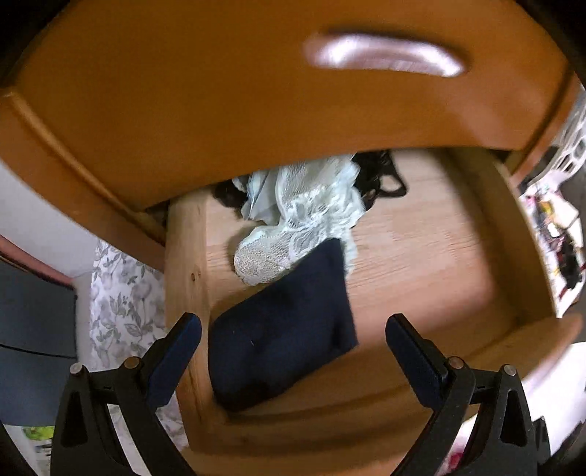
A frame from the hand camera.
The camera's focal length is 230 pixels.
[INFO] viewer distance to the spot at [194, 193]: 0.221 m
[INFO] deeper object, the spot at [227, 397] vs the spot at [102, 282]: the spot at [102, 282]
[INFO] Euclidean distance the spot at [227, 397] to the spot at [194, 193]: 0.204 m
